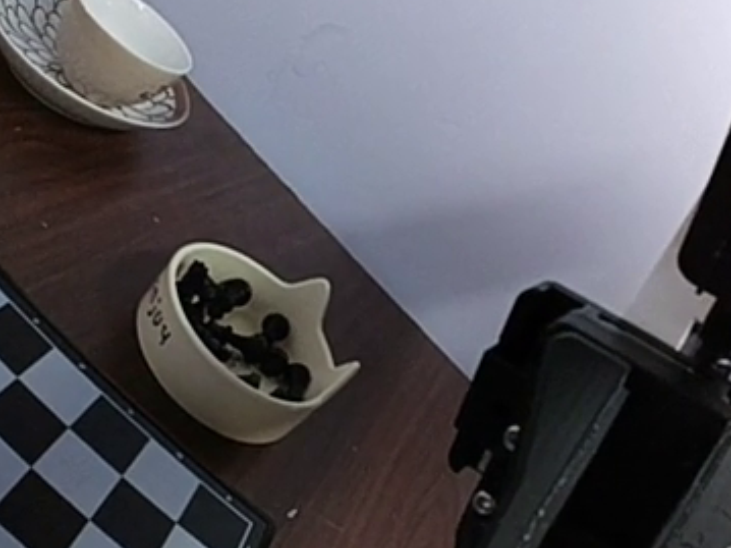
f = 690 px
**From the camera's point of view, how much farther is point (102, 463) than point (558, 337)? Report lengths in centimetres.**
12.8 cm

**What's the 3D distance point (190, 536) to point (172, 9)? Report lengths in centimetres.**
68.2 cm

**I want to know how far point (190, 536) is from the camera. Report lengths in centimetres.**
28.6 cm

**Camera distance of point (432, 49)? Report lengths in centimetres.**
70.4 cm

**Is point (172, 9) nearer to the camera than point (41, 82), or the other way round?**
Point (41, 82)

